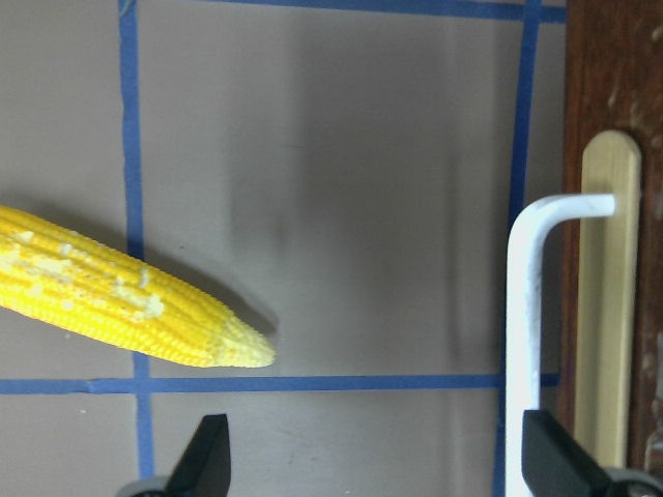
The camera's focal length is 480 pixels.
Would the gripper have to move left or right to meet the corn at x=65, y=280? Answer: Pretty sure it's left.
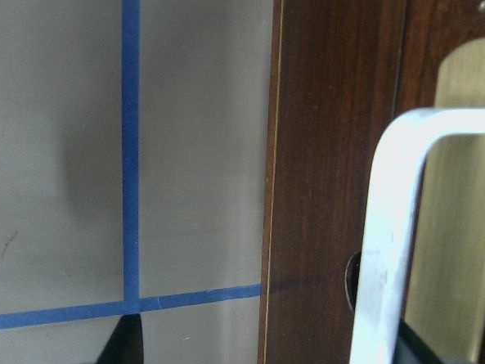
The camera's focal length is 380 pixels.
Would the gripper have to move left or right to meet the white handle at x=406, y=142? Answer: Pretty sure it's right.
